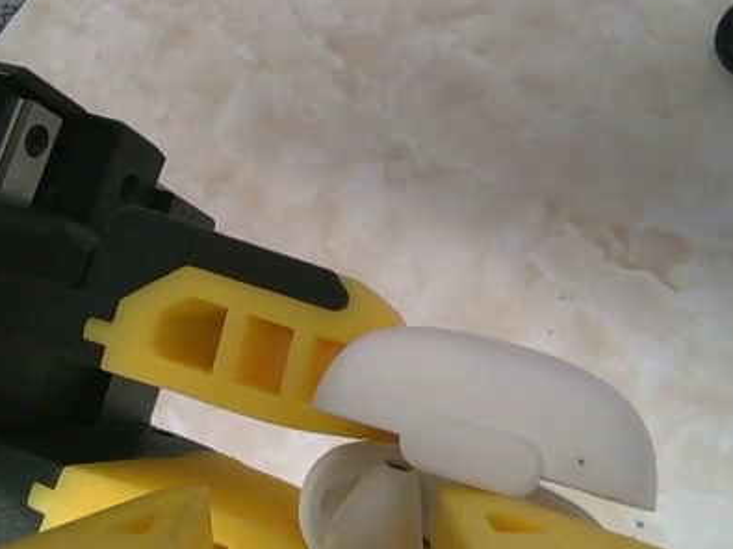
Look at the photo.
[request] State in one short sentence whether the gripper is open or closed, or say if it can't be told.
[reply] I can't tell for certain, because the fingers are partly hidden and cut off by the frame.
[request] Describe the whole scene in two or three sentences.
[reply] Yellow gripper fingers on a black mount reach in from the left and bottom over a pale, mottled surface. Near the bottom is a smooth white object with a rounded outer edge, next to another rounded white piece. Part of a dark round item shows at the top right edge.
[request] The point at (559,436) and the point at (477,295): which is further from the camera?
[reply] The point at (477,295).
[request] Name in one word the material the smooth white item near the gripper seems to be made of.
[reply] Plastic
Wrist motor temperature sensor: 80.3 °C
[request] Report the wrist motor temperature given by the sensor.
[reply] 80.3 °C
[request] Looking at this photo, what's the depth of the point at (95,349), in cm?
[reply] 10.9 cm.
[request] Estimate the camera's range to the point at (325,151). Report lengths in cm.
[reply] 44.9 cm.
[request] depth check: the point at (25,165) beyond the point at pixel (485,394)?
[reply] Yes.
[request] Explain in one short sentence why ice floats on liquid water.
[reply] Ice floats because it is less dense than liquid water.
